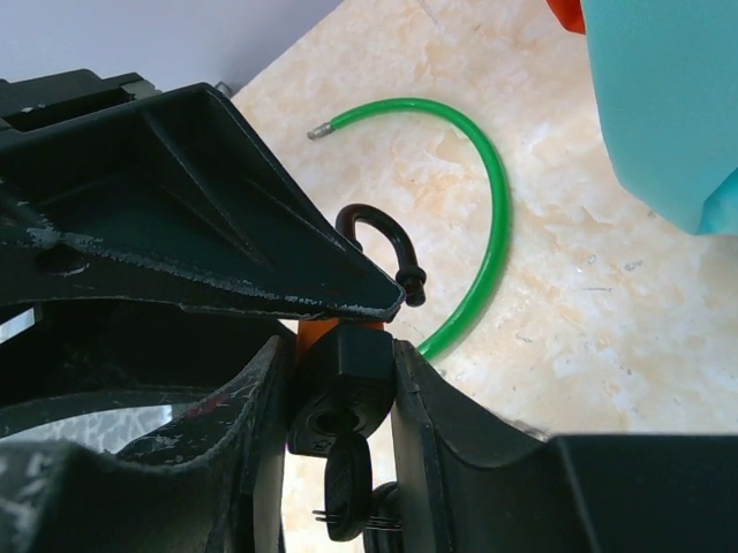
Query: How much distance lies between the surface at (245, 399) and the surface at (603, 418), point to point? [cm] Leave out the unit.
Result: 26.2
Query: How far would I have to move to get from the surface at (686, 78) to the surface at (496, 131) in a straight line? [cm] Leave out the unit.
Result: 24.8
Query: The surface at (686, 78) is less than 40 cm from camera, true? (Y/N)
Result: Y
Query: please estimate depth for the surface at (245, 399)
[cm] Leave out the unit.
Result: 9.5
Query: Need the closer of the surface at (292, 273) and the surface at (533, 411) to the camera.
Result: surface at (292, 273)
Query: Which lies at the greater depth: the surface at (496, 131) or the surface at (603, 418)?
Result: surface at (496, 131)
